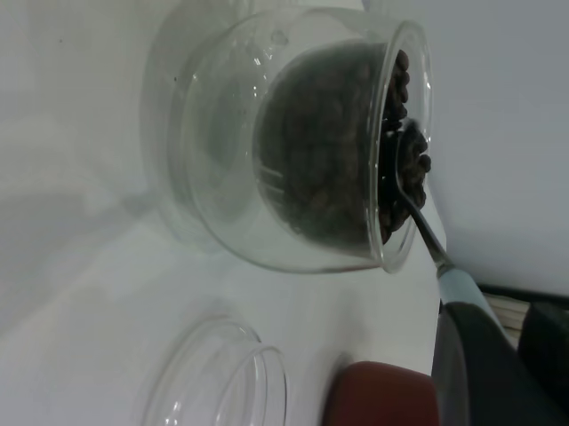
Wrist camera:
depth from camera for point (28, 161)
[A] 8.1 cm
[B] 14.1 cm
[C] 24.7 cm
[B]

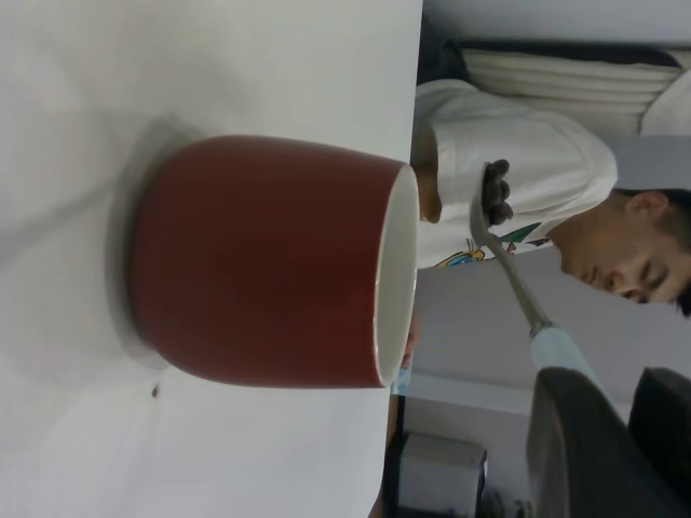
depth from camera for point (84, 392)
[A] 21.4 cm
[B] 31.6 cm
[A]

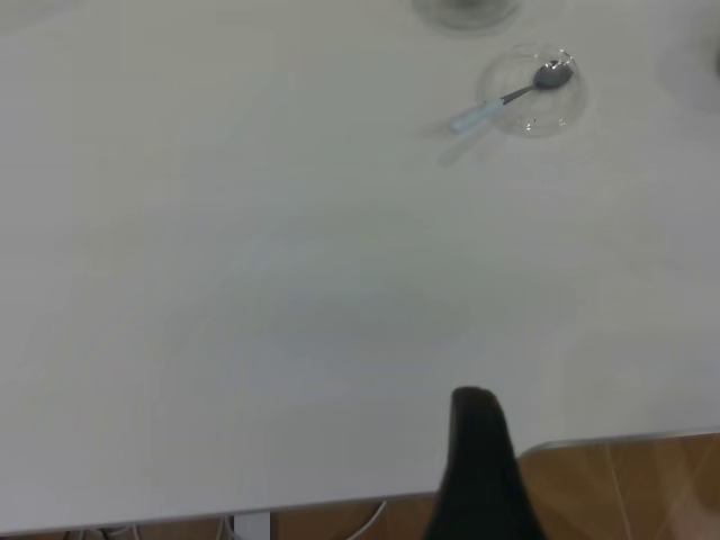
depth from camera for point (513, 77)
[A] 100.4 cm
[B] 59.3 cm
[B]

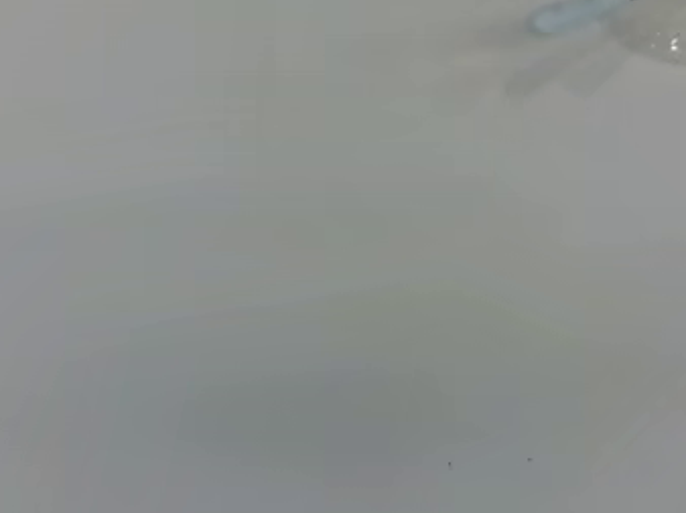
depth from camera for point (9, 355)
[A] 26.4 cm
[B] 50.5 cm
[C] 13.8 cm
[B]

